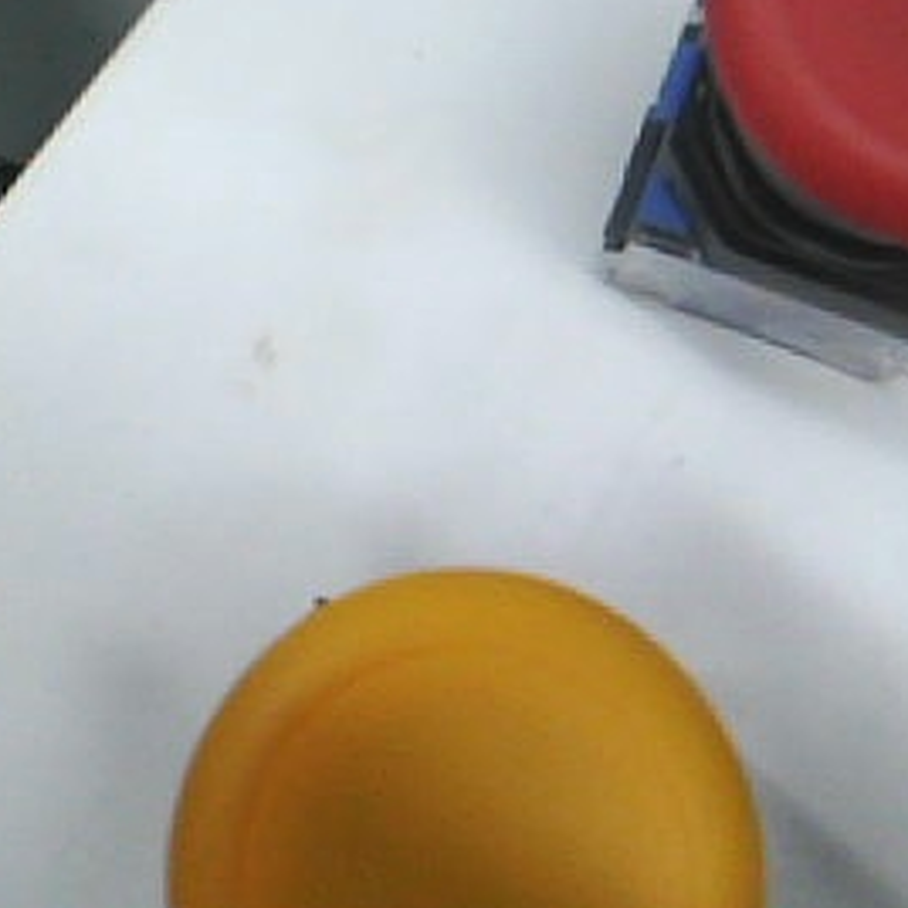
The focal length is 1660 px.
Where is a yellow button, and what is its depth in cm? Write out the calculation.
Location: (465, 852)
Endpoints: (171, 874), (760, 874)
Apparent span = 760 - 171 = 589 px
True span ≈ 3.7 cm
Depth = focal length × true span / apparent span = 1660 × 3.7 / 589 = 10.4 cm
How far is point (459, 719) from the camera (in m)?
0.106
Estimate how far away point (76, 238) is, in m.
0.190
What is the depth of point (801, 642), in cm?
18.1
